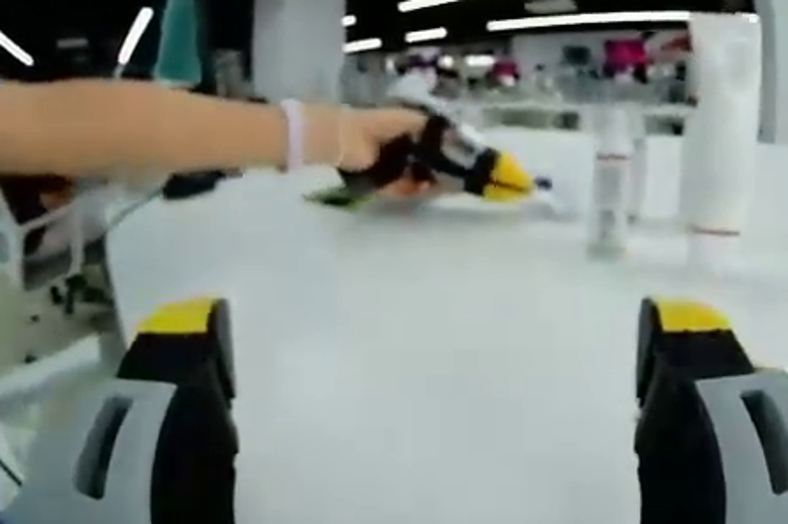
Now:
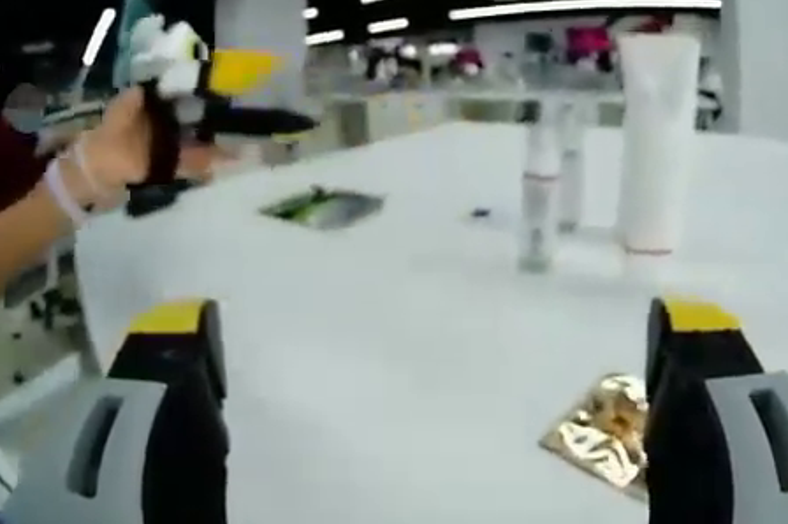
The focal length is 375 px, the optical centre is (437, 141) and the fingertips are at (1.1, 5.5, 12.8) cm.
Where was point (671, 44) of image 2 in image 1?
[737, 18]
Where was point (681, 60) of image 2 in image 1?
[747, 35]
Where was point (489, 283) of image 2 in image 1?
[548, 272]
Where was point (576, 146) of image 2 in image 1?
[640, 136]
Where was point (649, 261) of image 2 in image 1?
[716, 244]
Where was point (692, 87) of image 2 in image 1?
[757, 66]
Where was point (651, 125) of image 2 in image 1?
[720, 106]
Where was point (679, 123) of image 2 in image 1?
[746, 106]
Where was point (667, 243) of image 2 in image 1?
[736, 225]
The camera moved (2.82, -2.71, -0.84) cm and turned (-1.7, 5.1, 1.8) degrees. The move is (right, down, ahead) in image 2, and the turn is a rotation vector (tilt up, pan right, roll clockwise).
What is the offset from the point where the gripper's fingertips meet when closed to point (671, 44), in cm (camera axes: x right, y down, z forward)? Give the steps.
In image 1: (737, 18)
Lens distortion: too large to triangulate
Estimated depth ≈ 20.9 cm
Right of the camera ≈ 15.6 cm
Down from the camera ≈ -6.5 cm
Offset = (right, down, depth) − fingertips = (15.6, -6.5, 20.9) − (1.1, 5.5, 12.8) = (14.5, -12.0, 8.1) cm
Would closing now pinch that exact spot? no
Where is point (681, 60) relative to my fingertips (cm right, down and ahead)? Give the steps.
In image 1: (747, 35)
Lens distortion: too large to triangulate
Estimated depth ≈ 20.8 cm
Right of the camera ≈ 16.4 cm
Down from the camera ≈ -5.4 cm
Offset = (right, down, depth) − fingertips = (16.4, -5.4, 20.8) − (1.1, 5.5, 12.8) = (15.3, -10.9, 8.0) cm
Would closing now pinch that exact spot? no
